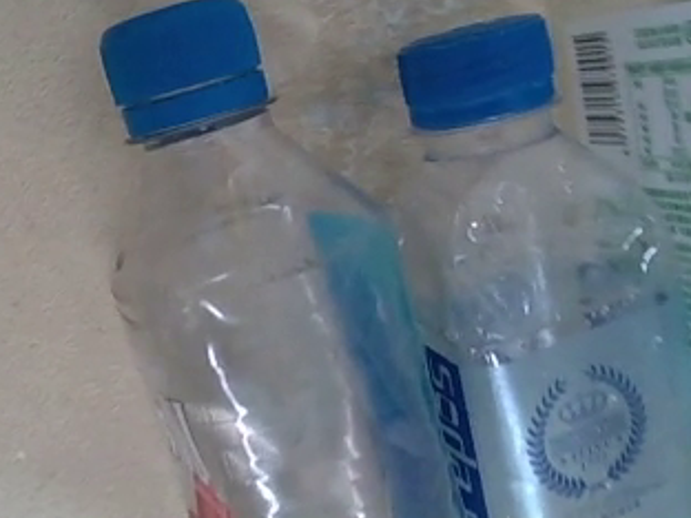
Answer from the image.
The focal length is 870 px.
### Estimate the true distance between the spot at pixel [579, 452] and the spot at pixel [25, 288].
126 mm.

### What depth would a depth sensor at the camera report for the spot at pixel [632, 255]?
191 mm.

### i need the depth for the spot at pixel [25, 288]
191 mm.

